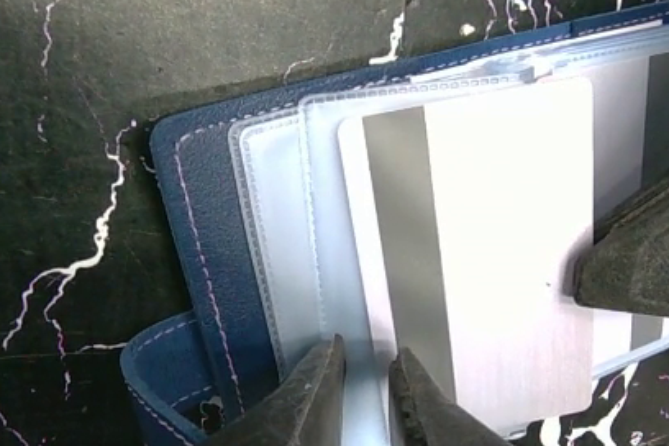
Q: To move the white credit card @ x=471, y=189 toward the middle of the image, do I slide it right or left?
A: left
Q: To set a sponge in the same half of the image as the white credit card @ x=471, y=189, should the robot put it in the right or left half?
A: right
